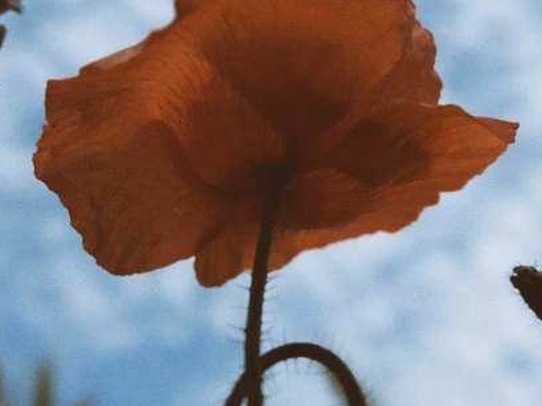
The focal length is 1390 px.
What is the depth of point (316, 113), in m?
0.20
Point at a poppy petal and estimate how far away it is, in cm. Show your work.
Pixel: (368, 183)
Endpoints: (196, 273), (513, 122)
Size in pixels = sqrt((513 - 196)^2 + (273 - 122)^2) = 351 px
Actual size: about 5.2 cm
Distance = focal length * actual size / size in pixels = 1390 * 5.2 / 351 = 20.6 cm
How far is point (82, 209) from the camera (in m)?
0.20
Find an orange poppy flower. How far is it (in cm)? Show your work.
Pixel: (259, 118)
Endpoints: (41, 177), (434, 74)
Size in pixels = sqrt((434 - 41)^2 + (177 - 74)^2) = 406 px
Actual size: about 5.8 cm
Distance = focal length * actual size / size in pixels = 1390 * 5.8 / 406 = 19.9 cm
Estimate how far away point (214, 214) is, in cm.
20.9
